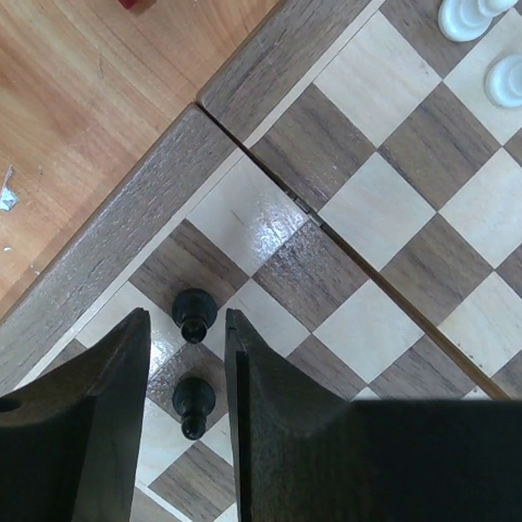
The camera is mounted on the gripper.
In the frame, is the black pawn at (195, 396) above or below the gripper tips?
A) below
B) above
A
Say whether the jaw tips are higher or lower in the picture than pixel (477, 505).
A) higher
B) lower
A
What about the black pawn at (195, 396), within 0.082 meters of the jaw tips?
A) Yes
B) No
A
